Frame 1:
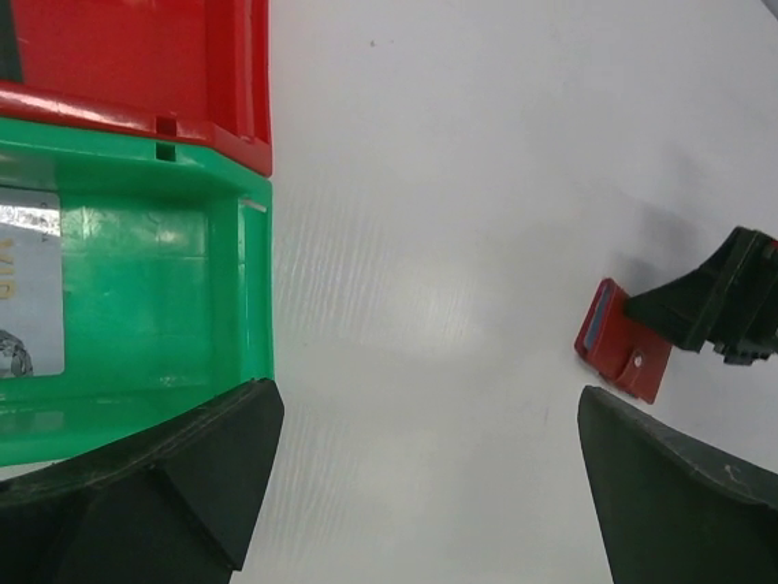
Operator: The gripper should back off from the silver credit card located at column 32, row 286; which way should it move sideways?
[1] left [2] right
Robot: 2
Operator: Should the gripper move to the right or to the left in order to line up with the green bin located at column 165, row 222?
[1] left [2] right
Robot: 1
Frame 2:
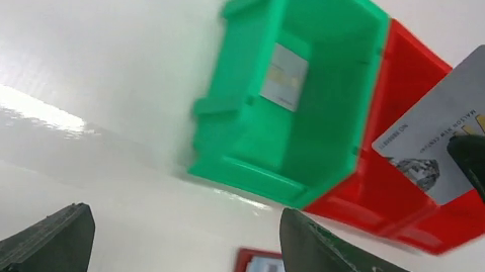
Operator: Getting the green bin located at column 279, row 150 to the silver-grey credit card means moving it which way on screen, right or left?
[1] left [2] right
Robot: 2
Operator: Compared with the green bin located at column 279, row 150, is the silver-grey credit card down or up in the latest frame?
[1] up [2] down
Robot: 1
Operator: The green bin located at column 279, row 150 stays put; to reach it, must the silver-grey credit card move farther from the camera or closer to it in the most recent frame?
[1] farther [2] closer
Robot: 1
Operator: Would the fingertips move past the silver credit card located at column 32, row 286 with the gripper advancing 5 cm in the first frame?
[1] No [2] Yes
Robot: 1
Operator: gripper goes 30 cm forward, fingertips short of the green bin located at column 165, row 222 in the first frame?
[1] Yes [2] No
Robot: 2
